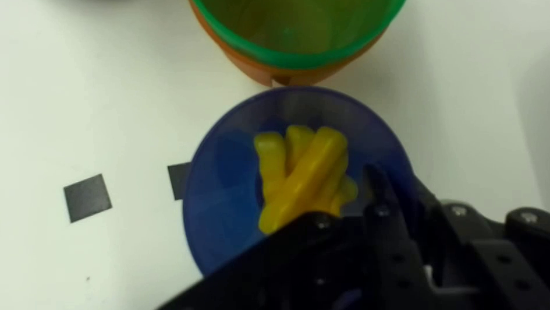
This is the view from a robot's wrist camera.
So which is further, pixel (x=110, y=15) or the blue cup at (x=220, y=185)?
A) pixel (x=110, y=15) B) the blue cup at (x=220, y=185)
A) pixel (x=110, y=15)

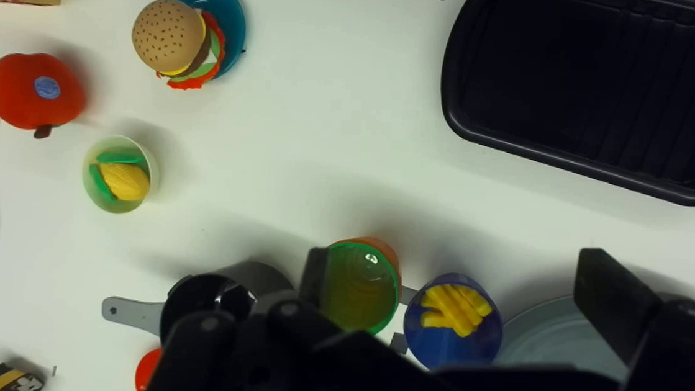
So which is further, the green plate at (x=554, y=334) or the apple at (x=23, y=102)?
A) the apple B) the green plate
A) the apple

